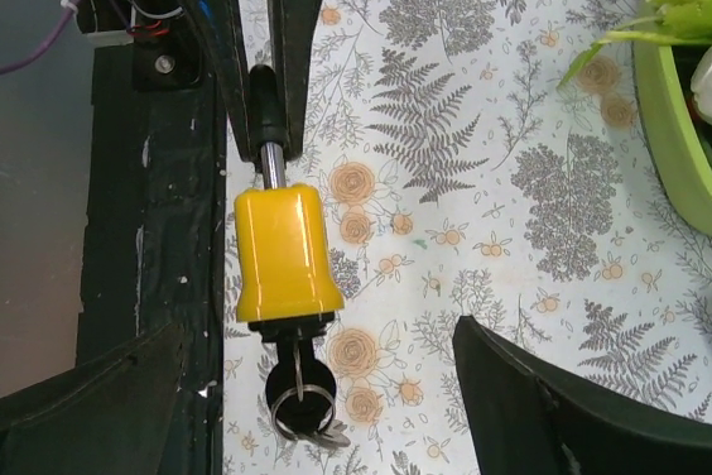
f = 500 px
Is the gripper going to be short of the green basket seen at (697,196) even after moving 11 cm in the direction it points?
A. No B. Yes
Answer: B
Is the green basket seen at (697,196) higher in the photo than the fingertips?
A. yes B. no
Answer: A
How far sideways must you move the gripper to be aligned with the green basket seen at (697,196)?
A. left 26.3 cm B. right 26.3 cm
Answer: B
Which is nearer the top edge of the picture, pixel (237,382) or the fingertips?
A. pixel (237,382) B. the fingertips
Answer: B
